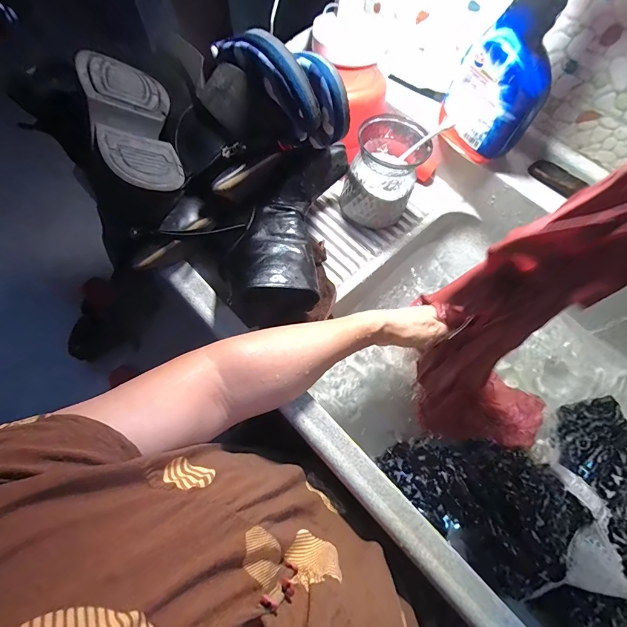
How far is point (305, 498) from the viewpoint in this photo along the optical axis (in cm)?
34.3

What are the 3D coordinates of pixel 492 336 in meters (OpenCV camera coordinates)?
(0.205, 0.027, 0.388)

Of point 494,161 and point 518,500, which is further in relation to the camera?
point 494,161

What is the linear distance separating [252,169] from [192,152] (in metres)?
0.070

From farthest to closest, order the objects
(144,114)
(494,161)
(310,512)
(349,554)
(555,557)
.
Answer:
1. (494,161)
2. (555,557)
3. (144,114)
4. (310,512)
5. (349,554)

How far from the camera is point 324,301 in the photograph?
46.0cm

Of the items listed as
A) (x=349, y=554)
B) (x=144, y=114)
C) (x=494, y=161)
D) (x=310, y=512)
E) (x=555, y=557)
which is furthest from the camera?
(x=494, y=161)

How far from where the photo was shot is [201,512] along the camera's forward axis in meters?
0.225

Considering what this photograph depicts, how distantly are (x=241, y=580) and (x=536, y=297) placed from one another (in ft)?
1.099

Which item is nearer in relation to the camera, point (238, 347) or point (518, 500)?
point (238, 347)

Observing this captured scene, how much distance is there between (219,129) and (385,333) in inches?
11.92

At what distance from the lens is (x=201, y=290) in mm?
427

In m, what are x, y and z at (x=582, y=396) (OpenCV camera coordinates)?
(0.443, 0.137, 0.561)

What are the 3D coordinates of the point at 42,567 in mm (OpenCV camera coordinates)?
(-125, 117, 151)

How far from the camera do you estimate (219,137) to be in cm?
38.2

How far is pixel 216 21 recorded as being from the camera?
1.047 metres

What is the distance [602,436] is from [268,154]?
637 millimetres

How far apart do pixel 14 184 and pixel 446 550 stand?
3.651ft

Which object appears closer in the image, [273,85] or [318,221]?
[273,85]

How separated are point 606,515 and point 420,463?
258mm

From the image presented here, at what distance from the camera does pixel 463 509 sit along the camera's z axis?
0.467m

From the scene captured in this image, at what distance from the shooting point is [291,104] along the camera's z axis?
36.4 cm

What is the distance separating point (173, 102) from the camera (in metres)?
0.407
